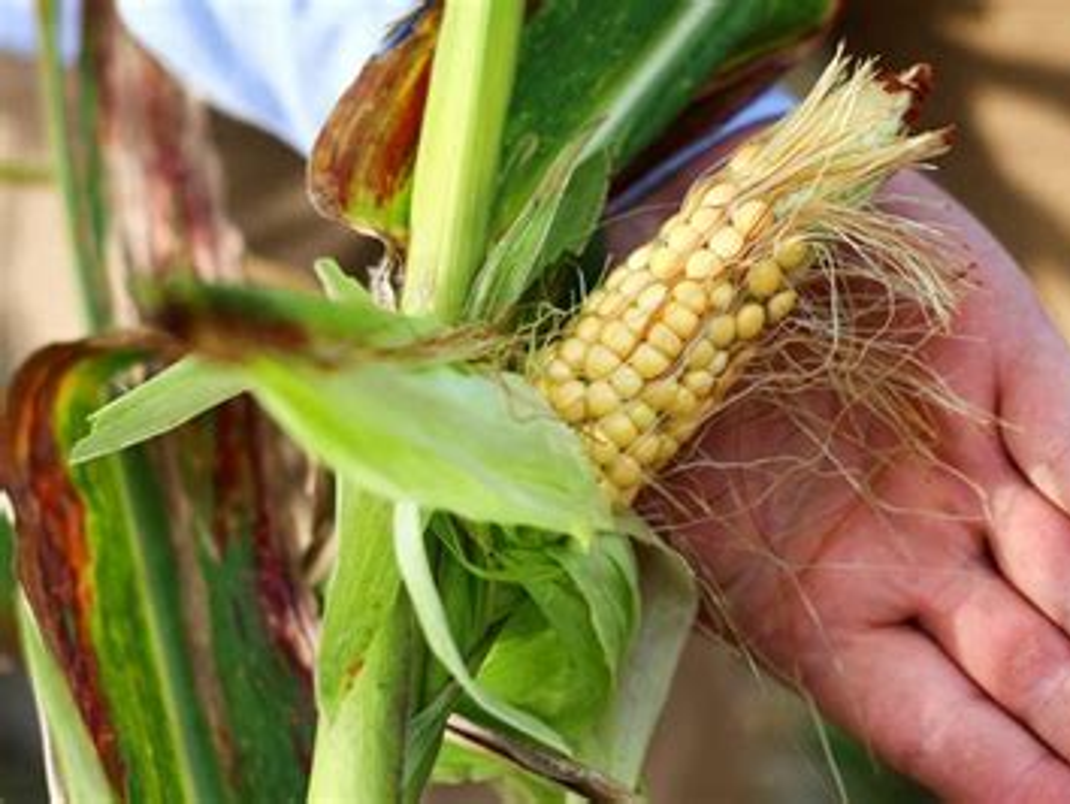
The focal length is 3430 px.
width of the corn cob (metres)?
0.035 m
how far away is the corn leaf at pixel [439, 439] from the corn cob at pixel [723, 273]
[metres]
0.116 m
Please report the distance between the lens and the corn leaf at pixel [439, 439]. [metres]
0.706 m
